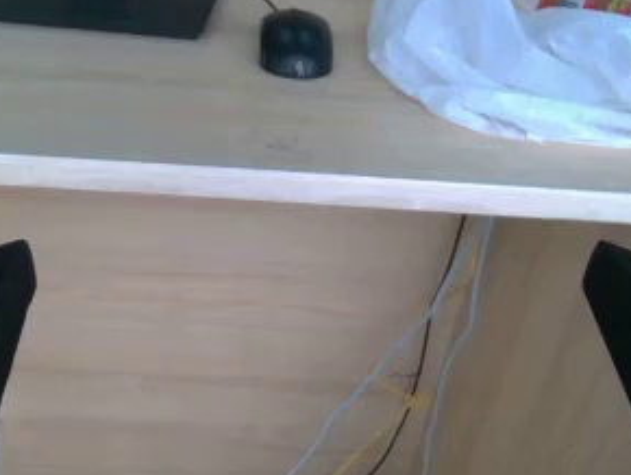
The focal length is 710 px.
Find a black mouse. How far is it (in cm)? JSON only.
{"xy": [294, 42], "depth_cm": 47.0}
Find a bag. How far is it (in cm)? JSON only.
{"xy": [571, 75], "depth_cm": 39.4}
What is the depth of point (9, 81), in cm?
43.0
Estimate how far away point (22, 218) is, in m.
0.898
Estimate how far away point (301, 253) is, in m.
0.940
